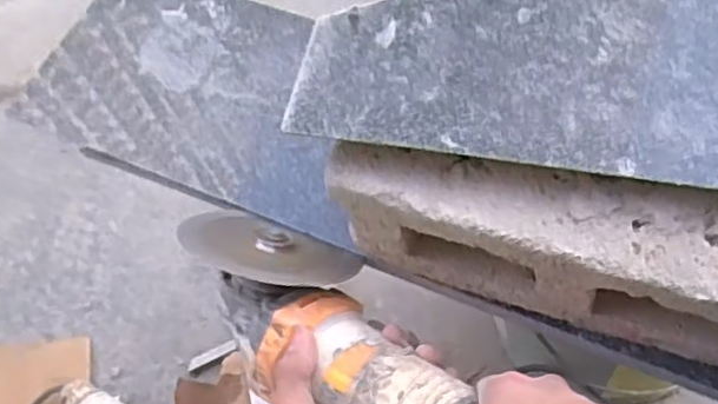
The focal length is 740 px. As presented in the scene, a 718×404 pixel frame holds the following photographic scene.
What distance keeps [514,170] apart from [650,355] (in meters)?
0.15

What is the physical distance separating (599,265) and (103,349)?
660mm

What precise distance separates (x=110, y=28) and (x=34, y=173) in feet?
1.48

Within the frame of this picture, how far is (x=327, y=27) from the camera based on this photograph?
439mm

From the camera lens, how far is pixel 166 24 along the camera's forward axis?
2.038 feet

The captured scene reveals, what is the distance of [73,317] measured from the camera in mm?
905

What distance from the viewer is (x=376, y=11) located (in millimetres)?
441

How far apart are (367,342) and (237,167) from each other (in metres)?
0.18

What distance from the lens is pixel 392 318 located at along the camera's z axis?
2.764 ft

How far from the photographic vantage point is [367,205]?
0.42 metres

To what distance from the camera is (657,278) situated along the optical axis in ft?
1.16

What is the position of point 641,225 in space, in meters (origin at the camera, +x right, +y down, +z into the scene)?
(0.148, 0.011, 0.368)

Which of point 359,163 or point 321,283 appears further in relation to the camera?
point 321,283

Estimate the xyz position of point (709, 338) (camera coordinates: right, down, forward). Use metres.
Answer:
(0.202, 0.078, 0.392)

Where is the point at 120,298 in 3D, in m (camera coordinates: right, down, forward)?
(-0.260, 0.115, 0.908)

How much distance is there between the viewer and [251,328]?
0.46m

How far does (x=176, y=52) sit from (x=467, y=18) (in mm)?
260

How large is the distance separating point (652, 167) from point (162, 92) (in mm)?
368

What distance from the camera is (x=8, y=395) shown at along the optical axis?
0.84m
